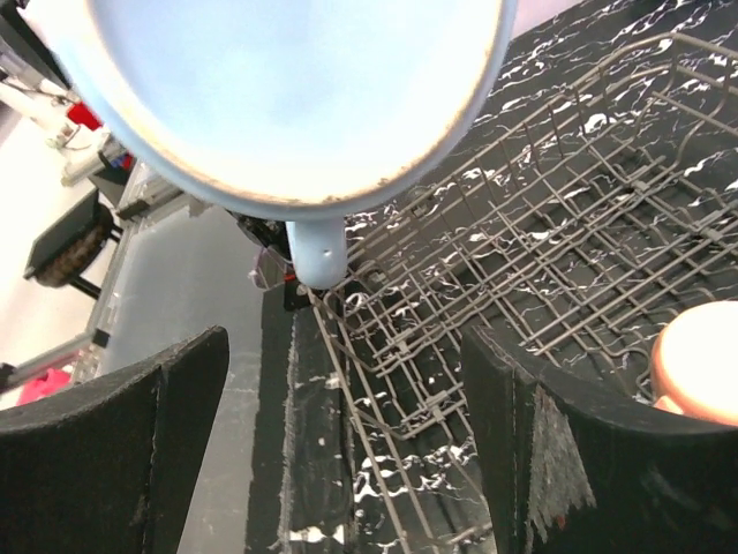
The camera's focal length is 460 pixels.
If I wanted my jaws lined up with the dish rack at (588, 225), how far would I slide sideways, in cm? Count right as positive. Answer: 23.0
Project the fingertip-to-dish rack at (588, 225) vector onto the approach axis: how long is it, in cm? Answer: 24.3
